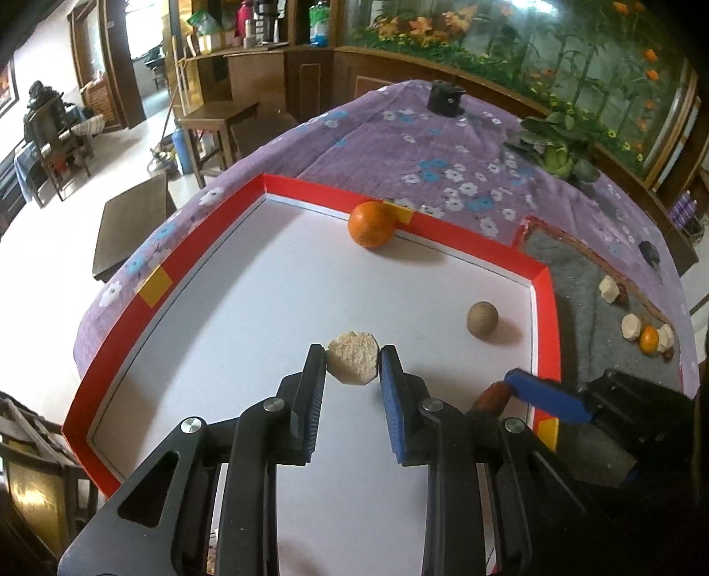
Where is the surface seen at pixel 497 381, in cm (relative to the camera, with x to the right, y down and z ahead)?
(8.8, 5.5, 14.1)

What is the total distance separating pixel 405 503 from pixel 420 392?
0.255 ft

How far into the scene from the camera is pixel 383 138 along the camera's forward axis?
12.93 inches

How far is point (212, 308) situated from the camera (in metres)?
0.17

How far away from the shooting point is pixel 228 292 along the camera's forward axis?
0.17 meters

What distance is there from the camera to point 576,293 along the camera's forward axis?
8.21 inches

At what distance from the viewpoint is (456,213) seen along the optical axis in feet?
0.84

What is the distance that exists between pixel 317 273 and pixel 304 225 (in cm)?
5.2

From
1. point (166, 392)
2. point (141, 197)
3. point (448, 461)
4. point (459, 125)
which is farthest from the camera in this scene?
point (141, 197)

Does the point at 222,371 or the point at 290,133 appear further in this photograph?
the point at 290,133

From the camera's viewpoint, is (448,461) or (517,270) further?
(517,270)

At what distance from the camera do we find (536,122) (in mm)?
304

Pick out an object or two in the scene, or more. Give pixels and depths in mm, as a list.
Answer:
- red-rimmed white tray (543, 284): 179 mm

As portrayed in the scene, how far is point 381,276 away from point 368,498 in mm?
143

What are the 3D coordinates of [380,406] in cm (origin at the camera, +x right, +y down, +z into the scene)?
(1.6, 6.3, 13.8)

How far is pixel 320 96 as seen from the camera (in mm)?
1207

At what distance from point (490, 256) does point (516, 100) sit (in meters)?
1.23

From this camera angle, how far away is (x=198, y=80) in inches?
49.04
